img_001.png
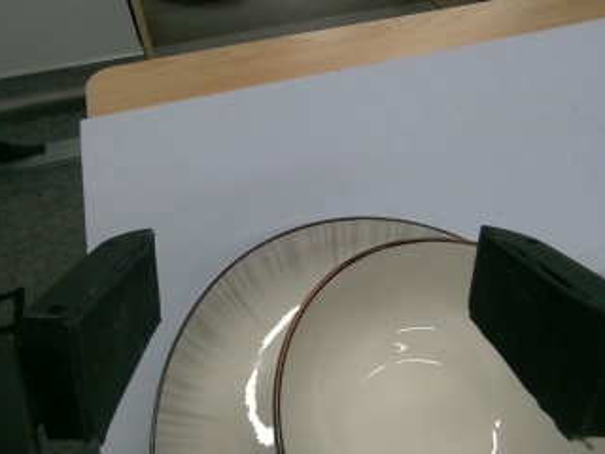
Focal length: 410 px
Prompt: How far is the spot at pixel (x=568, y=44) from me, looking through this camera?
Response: roughly 0.370 m

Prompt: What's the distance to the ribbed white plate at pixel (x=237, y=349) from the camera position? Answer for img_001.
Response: roughly 0.184 m

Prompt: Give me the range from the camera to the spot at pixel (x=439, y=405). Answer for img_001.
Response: roughly 0.183 m

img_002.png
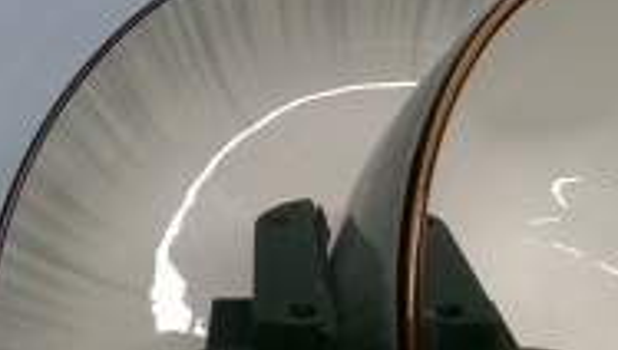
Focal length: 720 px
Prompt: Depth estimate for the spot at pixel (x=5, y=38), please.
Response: roughly 0.166 m

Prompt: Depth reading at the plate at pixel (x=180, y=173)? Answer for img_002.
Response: roughly 0.149 m

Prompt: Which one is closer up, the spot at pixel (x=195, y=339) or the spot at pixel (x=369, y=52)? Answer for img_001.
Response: the spot at pixel (x=195, y=339)

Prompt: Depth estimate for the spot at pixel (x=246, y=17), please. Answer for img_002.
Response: roughly 0.152 m

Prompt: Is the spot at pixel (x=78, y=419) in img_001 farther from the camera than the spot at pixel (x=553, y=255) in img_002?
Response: no

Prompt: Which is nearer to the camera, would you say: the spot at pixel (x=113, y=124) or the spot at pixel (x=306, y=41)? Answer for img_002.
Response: the spot at pixel (x=113, y=124)

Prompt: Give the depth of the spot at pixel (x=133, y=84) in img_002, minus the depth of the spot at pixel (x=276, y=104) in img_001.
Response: -0.164 m

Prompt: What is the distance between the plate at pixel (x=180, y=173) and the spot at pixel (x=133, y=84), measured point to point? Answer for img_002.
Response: roughly 0.021 m

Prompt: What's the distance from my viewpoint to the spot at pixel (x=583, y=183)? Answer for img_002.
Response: roughly 0.135 m

